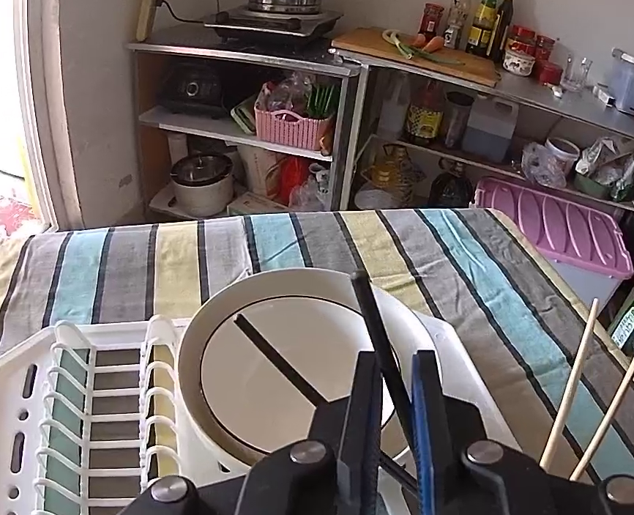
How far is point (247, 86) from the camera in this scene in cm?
135.6

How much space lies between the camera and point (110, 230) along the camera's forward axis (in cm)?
45.6

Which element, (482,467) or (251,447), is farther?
(251,447)

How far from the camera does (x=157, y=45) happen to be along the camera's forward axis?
117.0 cm

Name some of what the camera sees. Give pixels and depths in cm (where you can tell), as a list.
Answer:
- white dish rack (40, 395): 28.7 cm
- striped cloth (479, 264): 46.6 cm
- white plate (241, 389): 25.3 cm
- wooden chopsticks (571, 388)

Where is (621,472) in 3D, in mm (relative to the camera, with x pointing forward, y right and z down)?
(267, 233, 176)

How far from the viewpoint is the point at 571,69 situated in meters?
1.173

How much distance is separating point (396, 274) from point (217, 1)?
154.2cm

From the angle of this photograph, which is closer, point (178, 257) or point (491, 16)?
point (178, 257)

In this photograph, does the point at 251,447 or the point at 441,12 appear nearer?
the point at 251,447

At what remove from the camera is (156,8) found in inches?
46.57

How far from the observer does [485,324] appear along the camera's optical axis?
39.7 centimetres

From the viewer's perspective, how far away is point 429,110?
1.386 meters

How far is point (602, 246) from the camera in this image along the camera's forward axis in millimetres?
1195

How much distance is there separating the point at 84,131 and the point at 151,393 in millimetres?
1149

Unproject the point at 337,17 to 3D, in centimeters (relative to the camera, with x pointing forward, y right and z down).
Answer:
(128.5, 3.7, -75.8)

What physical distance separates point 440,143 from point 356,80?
1.535 feet

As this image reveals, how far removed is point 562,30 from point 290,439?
1.529m
